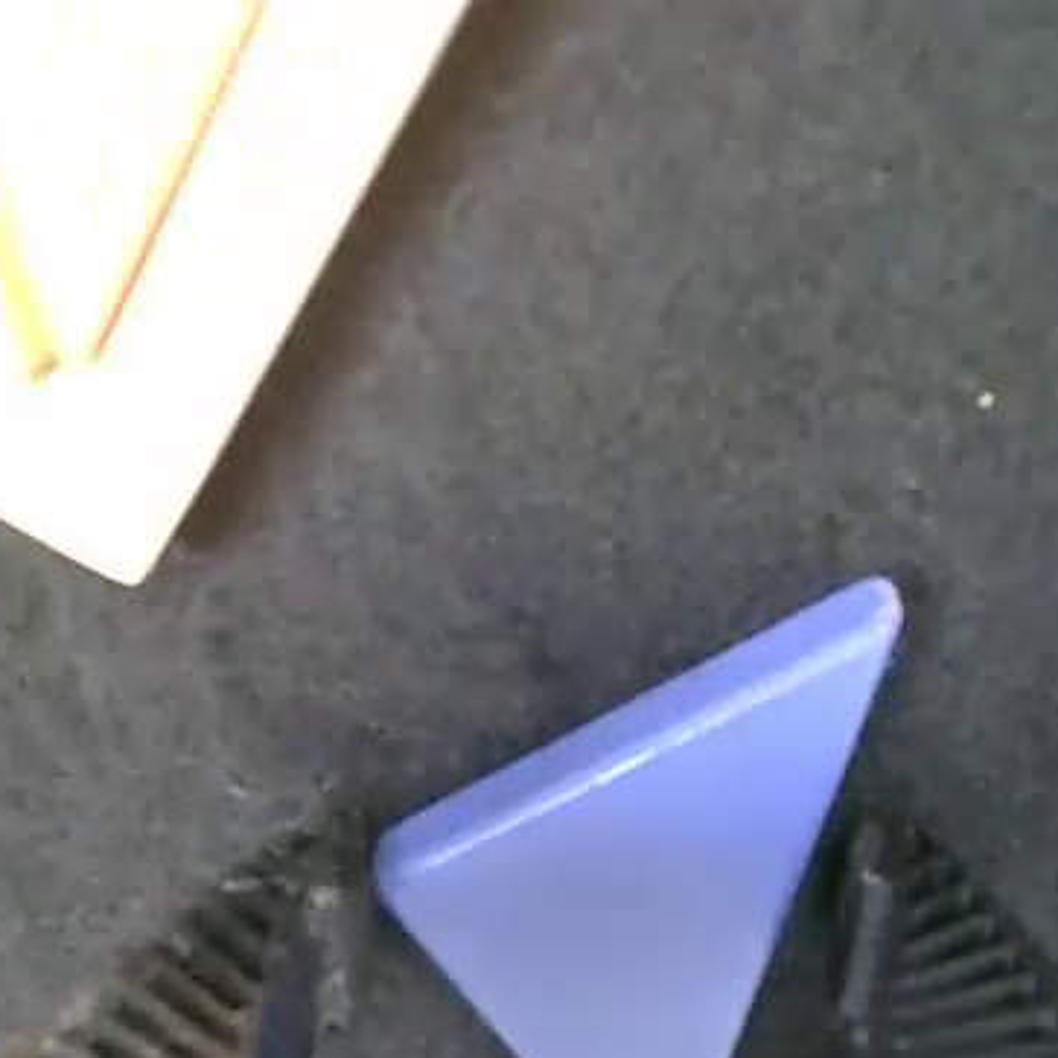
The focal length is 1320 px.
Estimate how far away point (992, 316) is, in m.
0.09
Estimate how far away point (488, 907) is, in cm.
11.1
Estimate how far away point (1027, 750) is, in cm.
10.7
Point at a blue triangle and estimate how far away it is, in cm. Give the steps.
Pixel: (598, 890)
Endpoints: (477, 781), (788, 906)
Span in pixels = √((788 - 477)² + (906 - 781)²) = 335 px
Actual span ≈ 2.8 cm
Depth = focal length · actual span / span in pixels = 1320 · 2.8 / 335 = 11.0 cm
